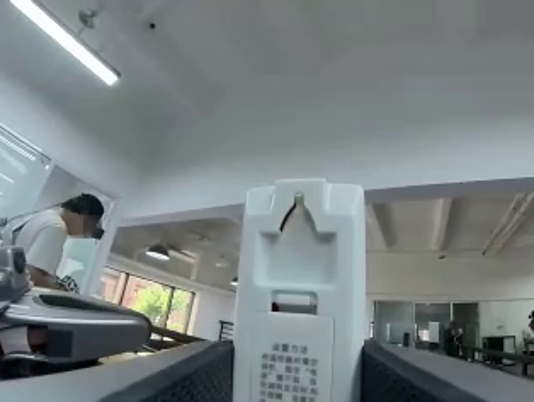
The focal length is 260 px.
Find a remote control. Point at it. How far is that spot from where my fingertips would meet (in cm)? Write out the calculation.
Where the fingertips would meet: at (283, 337), depth ≈ 10.7 cm
Remote control: at (298, 351), depth ≈ 8.7 cm
Ahead = object depth − fingertip depth = 8.7 − 10.7 = -2.0 cm
Right of the fingertips ≈ 0.7 cm
Down from the fingertips ≈ -0.4 cm
Total distance = √(ahead² + right² + down²) = √((-2.0)² + 0.7² + (-0.4)²) = 2.2 cm
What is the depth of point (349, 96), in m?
2.266
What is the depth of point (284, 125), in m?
2.444
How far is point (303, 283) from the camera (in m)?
0.094
